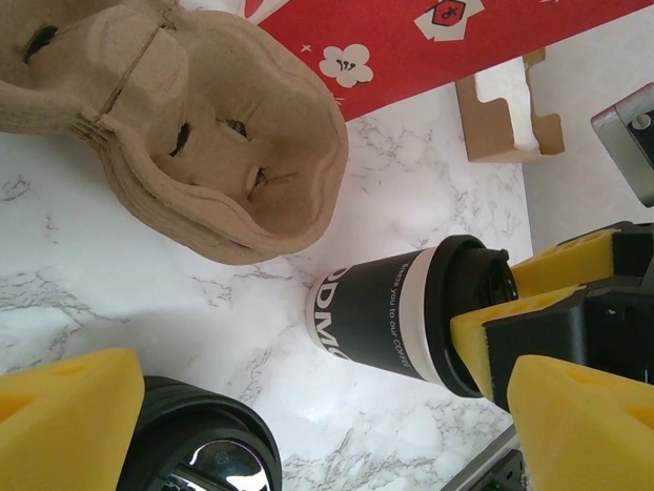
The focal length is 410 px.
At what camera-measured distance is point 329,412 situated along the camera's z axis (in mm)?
300

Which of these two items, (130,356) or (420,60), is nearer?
(130,356)

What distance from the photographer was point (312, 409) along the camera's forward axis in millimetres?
289

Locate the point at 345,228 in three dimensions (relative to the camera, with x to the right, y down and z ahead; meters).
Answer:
(0.015, -0.014, 0.332)

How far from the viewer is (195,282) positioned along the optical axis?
23.6cm

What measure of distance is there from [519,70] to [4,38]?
0.635 meters

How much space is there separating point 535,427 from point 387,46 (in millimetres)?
228

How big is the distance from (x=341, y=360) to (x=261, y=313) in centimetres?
8.4

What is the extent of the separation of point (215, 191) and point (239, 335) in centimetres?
11.4

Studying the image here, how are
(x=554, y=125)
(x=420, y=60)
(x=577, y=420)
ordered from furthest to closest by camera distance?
1. (x=554, y=125)
2. (x=420, y=60)
3. (x=577, y=420)

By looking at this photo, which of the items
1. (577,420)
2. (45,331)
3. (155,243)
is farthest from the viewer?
(155,243)

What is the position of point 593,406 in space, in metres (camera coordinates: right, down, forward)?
(0.045, 0.027, 0.069)

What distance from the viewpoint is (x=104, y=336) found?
20.0cm

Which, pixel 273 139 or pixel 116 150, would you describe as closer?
pixel 116 150

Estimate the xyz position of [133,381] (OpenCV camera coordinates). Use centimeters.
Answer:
(-4.3, 3.0, 9.1)

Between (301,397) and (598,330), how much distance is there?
7.68 inches

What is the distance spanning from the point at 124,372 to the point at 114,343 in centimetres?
13.3

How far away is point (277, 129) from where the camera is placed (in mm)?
230

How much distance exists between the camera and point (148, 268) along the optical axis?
21.9 centimetres

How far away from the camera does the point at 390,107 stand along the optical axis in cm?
39.7

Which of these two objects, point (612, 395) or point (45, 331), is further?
point (45, 331)

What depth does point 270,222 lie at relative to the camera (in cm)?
20.7

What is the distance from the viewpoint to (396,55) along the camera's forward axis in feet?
0.832
